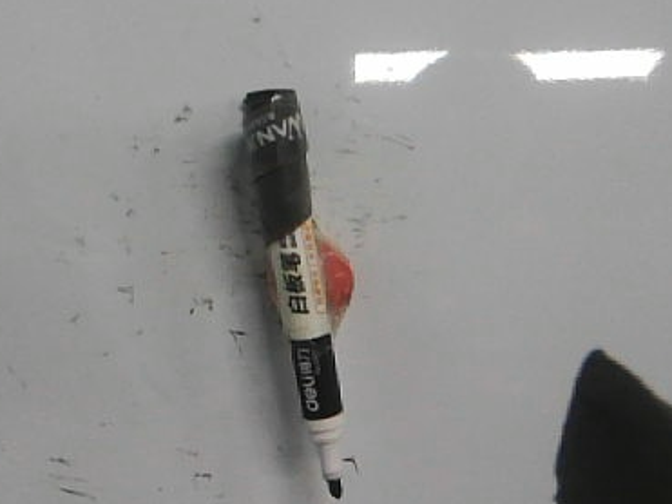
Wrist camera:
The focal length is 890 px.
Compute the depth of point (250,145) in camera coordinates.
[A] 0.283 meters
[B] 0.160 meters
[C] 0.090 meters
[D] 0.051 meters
A
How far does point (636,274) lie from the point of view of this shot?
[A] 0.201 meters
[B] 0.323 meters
B
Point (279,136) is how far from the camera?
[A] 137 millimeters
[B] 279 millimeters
B
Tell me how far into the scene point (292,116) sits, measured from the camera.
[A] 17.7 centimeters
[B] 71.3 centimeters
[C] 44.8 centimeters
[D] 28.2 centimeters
D
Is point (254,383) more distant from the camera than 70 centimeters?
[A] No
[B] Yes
A
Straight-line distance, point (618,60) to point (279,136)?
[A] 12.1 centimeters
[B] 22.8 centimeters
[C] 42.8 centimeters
A
